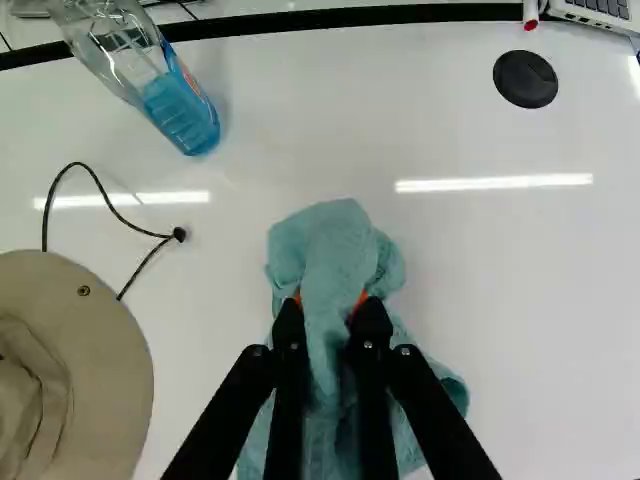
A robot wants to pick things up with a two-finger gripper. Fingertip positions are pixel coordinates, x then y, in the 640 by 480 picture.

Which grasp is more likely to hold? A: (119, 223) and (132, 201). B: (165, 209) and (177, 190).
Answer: A

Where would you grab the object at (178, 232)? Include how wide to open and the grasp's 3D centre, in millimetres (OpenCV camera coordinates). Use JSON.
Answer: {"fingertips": [[111, 215], [128, 193]], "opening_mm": 33, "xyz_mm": [-253, -54, 288]}

